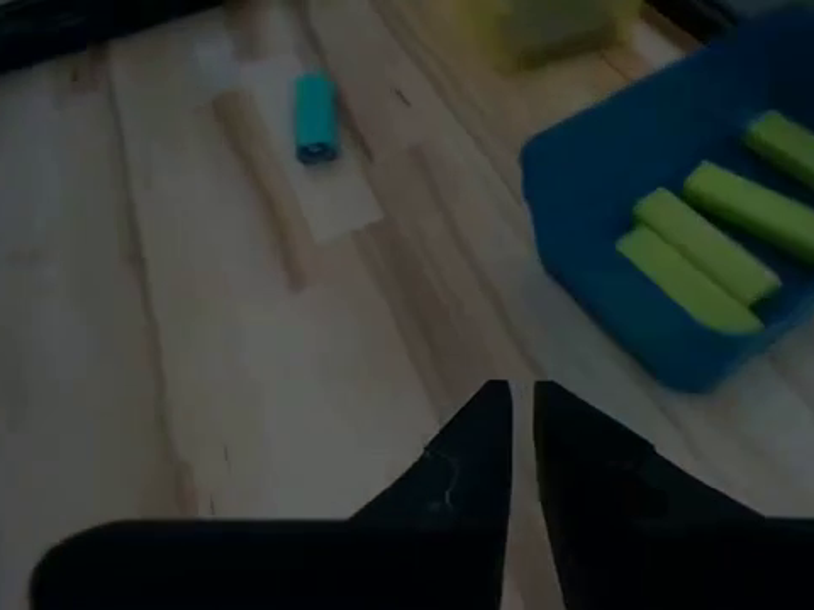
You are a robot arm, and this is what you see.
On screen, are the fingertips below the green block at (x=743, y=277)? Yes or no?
Yes.

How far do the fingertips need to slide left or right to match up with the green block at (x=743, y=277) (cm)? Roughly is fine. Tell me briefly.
11 cm to the right or so.

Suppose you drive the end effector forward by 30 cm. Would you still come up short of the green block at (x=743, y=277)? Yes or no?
no

